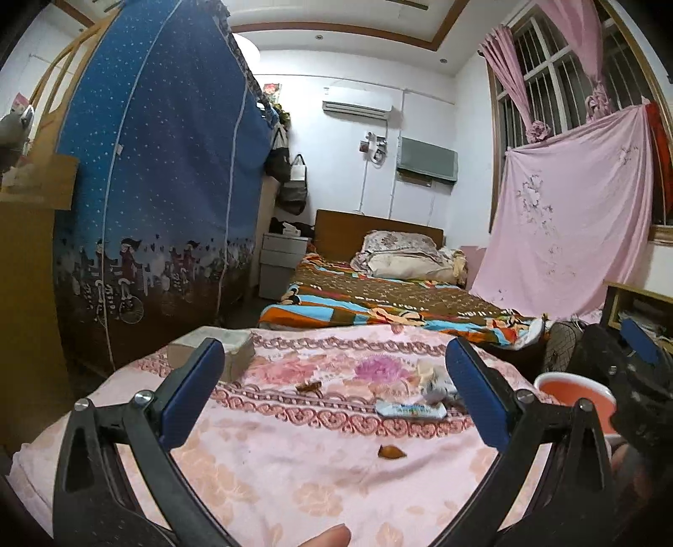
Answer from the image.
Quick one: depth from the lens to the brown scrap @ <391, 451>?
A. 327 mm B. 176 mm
B
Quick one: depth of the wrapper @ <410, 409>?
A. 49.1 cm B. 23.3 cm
B
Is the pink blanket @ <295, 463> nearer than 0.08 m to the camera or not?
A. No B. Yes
A
